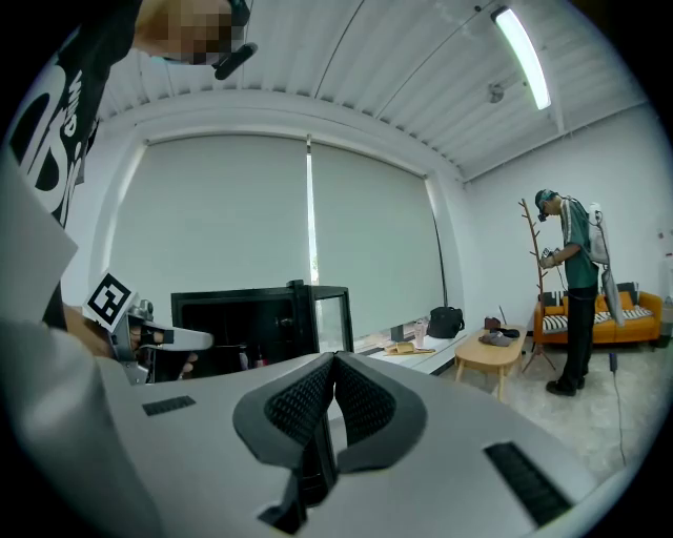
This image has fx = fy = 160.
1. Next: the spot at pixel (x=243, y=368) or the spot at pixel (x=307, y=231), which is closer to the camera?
the spot at pixel (x=243, y=368)
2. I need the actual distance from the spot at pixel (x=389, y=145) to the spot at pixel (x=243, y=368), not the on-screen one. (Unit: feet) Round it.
8 ft
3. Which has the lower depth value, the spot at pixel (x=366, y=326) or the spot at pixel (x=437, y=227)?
the spot at pixel (x=366, y=326)
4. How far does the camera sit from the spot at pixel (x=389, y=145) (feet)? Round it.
5 ft
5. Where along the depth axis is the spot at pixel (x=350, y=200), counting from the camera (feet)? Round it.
5 ft
